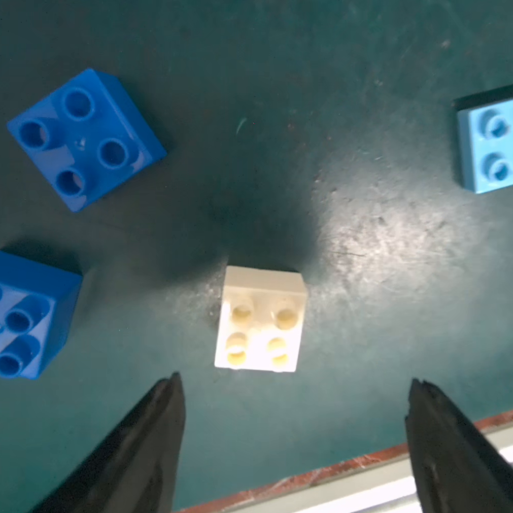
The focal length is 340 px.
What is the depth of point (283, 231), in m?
0.138
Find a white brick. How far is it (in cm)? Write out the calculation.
Location: (260, 321)
Edge pixels: (220, 315), (302, 325)
Apparent size = √((302 − 220)² + (325 − 315)²) = 83 px
Physical size ≈ 3.0 cm
Depth = focal length × physical size / apparent size = 340 × 3.0 / 83 = 12.3 cm
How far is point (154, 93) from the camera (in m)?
0.122
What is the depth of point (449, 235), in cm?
14.8
